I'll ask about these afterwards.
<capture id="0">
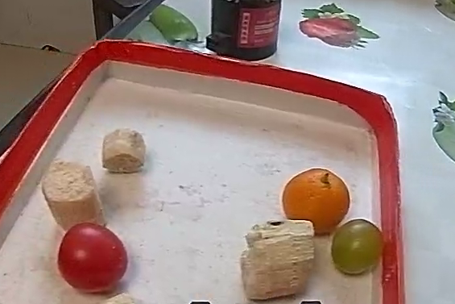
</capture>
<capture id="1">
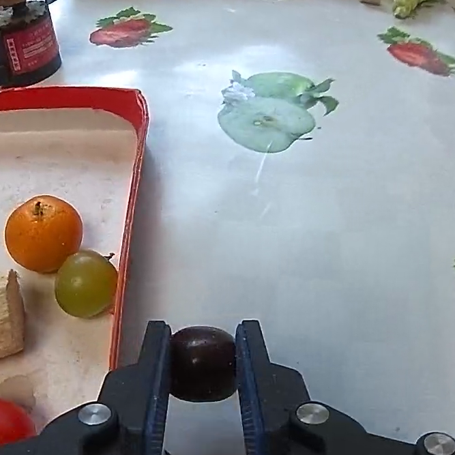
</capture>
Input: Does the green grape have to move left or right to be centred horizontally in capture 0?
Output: left
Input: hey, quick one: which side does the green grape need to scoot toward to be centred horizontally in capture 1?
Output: right
